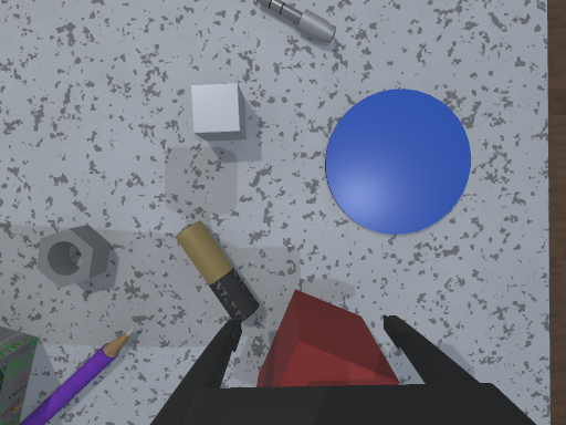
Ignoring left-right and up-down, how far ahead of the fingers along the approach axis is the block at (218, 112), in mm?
18 mm.

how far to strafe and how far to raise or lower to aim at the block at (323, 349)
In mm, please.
Right by 3 mm, down by 2 mm.

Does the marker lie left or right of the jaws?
Left.

